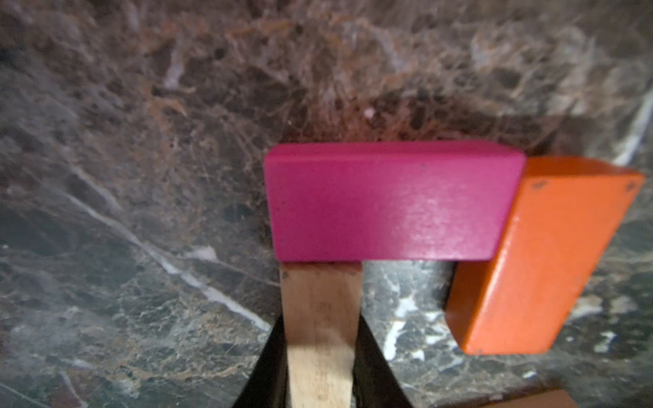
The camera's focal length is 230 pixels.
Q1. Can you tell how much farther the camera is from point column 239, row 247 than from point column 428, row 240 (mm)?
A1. 21 mm

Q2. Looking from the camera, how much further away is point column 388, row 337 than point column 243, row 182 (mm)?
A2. 26 mm

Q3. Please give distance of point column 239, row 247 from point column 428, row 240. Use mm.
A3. 62 mm

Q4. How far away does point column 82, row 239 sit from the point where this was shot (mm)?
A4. 83 mm

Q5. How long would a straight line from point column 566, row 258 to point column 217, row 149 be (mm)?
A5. 102 mm

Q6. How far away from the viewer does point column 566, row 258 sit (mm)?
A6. 62 mm

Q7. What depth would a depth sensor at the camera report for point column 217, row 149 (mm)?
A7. 68 mm

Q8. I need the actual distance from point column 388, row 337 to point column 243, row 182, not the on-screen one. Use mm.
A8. 85 mm

